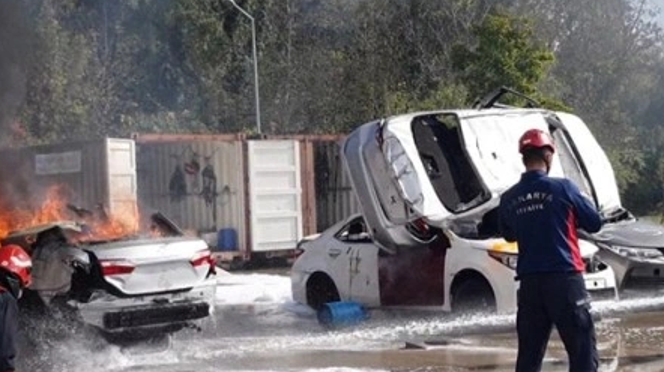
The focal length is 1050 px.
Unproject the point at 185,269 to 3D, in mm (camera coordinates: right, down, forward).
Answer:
(-1251, 713, 9037)

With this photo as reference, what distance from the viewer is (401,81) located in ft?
79.6

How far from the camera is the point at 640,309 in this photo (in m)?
11.2

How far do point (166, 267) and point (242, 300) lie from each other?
5323 mm

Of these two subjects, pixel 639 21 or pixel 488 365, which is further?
pixel 639 21

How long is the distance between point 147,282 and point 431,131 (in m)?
3.96

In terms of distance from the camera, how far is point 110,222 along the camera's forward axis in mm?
10283

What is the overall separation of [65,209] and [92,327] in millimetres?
3862

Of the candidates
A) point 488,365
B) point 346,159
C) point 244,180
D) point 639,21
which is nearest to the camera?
point 488,365

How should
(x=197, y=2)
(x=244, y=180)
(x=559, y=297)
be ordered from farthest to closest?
(x=197, y=2), (x=244, y=180), (x=559, y=297)

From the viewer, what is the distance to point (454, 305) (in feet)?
33.3

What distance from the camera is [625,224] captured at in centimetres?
1109

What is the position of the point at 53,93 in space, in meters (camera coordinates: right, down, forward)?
(-5.20, -1.72, 19.86)

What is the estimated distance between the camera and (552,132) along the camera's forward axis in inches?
442

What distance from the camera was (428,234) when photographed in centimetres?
1042

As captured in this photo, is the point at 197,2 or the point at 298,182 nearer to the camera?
the point at 298,182

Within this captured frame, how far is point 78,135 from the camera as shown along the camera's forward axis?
22.4 metres

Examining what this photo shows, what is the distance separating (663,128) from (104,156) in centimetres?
2762

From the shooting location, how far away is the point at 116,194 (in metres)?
15.8

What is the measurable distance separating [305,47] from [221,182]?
841 cm

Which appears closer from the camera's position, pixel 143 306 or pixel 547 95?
pixel 143 306

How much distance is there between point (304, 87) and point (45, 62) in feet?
29.8

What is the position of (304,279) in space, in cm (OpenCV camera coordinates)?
(-32, 110, 1233)
